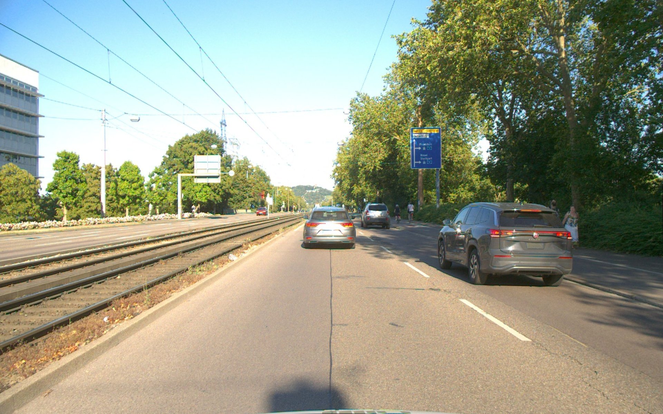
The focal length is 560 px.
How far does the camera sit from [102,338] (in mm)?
5753

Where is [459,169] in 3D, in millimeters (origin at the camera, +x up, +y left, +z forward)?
(3943, -14735, 66973)

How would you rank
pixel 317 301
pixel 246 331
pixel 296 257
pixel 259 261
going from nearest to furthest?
pixel 246 331 → pixel 317 301 → pixel 259 261 → pixel 296 257

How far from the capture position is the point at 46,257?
57.8 ft

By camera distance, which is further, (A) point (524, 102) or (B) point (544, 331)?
(A) point (524, 102)

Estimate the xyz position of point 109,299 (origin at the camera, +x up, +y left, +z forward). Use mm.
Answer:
(-1488, 3688, 9037)

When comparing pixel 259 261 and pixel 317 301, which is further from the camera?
pixel 259 261

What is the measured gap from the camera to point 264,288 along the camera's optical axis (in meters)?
10.2

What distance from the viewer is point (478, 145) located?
5807cm

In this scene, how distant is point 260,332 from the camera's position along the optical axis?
680 centimetres

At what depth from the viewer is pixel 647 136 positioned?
66.8ft

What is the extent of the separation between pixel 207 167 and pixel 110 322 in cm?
7039

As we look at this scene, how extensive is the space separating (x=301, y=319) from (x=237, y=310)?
4.07 ft

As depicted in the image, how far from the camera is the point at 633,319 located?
794cm

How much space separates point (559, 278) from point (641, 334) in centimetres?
332

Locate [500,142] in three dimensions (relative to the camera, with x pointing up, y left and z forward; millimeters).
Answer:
(3472, -9760, 33182)

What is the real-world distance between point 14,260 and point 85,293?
742 cm

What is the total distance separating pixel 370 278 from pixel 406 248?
8.83 m

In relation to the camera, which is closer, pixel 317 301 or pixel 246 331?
pixel 246 331

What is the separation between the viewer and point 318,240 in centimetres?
1832

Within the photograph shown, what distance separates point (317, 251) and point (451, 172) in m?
50.4

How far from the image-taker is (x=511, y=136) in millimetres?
32357

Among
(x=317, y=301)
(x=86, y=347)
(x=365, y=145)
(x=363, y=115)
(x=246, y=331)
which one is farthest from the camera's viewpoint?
(x=365, y=145)
